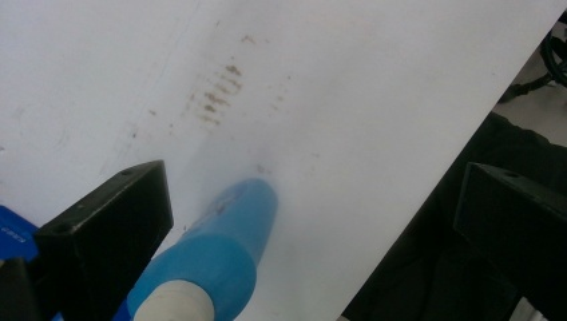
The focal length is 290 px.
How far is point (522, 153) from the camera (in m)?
0.382
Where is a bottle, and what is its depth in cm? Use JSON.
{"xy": [195, 284], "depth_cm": 13.1}
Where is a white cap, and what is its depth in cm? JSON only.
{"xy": [178, 302], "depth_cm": 11.9}
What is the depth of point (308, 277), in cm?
31.8
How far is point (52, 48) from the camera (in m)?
0.297
